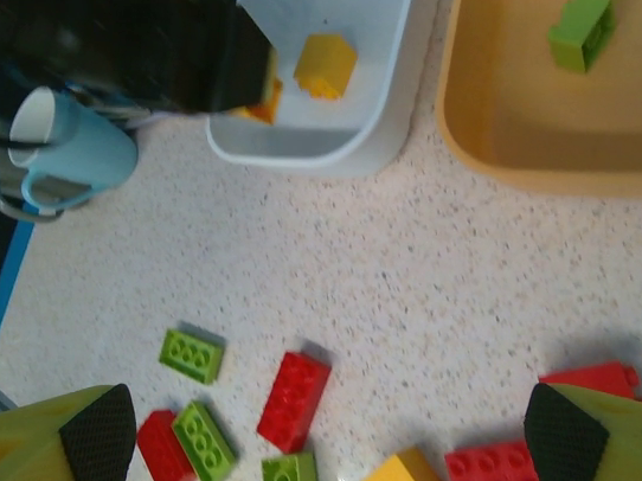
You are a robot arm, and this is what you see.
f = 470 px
Which way would a fan aimed from the green brick at (200, 438) at the yellow brick at (325, 68) push the air, left or right as seen by the camera? Answer: Right.
If you pan a magnifier downward starting at the photo's top edge, which of the green brick at (200, 438) or the yellow brick at (325, 68) does it pass over first? Answer: The yellow brick.
After a horizontal mirror of the image, is the green brick at (200, 438) found to the right or left of the yellow brick at (325, 68)? Answer: Right.
Trimming the image from the bottom edge upward, which of the yellow brick at (325, 68) or the green brick at (200, 438) stays visible longer? Answer: The yellow brick.
